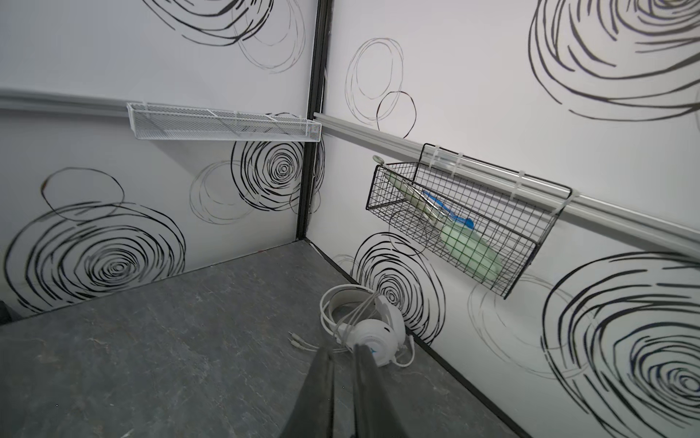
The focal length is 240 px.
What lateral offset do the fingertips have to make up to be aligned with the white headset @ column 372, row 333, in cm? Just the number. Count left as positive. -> -6.7
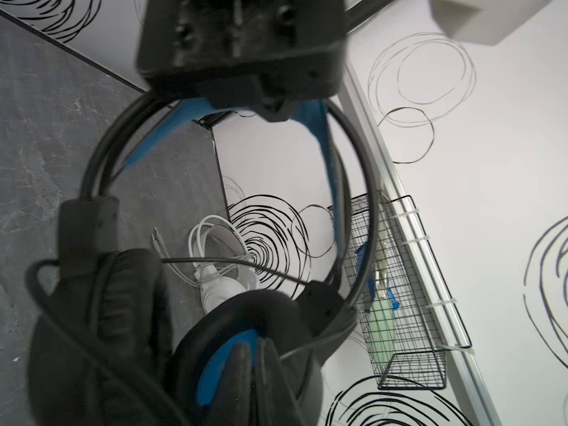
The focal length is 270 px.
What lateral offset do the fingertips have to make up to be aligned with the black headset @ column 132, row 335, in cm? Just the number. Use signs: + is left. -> 5.4
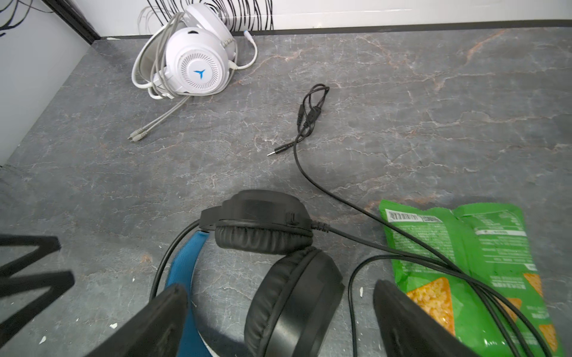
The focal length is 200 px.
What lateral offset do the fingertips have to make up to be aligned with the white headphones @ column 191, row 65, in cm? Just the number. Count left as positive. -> 13.6
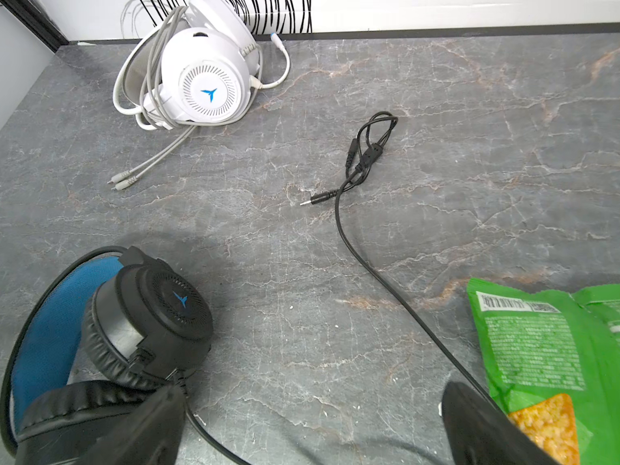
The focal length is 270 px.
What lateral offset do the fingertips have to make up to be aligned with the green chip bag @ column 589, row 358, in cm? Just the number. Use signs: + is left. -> -17.4
